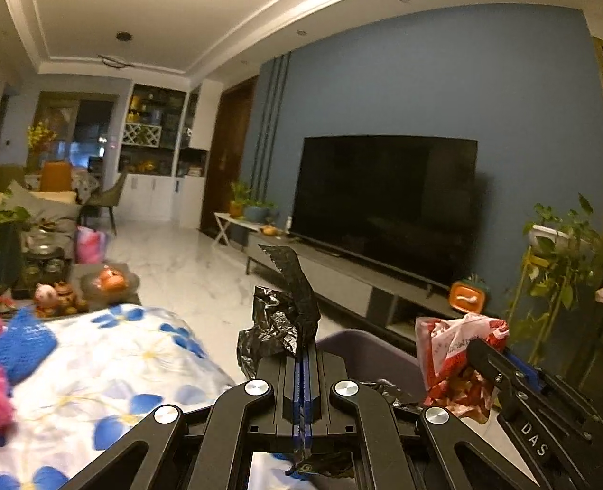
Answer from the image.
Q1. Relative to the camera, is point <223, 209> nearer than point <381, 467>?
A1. no

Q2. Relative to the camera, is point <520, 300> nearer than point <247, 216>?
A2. yes

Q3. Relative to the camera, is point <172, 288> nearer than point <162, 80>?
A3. yes

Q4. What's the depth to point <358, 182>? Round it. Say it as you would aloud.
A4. one hundred ninety-three centimetres

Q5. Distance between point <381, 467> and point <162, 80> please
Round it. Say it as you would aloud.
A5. five hundred forty-four centimetres

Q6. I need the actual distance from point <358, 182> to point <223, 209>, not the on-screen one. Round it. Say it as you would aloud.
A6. two hundred forty-three centimetres

